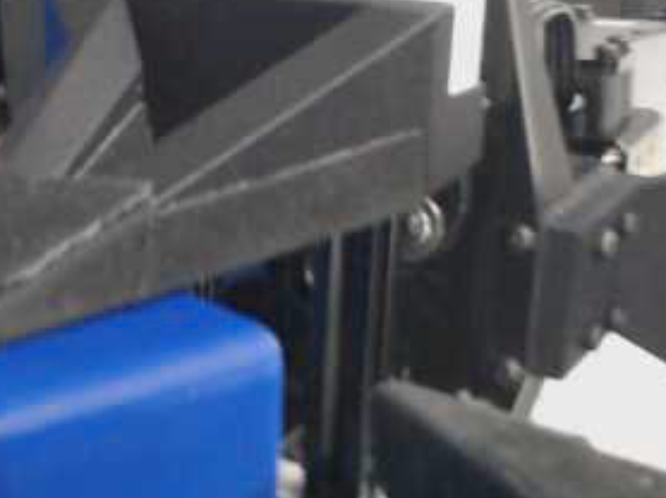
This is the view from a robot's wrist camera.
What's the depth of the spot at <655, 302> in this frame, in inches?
10.4 inches

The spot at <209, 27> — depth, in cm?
21.9 centimetres

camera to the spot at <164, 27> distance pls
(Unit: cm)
22.2 centimetres

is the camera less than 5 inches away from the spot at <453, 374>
no

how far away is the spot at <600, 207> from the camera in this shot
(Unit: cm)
25.5 centimetres

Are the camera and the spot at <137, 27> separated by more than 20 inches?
no

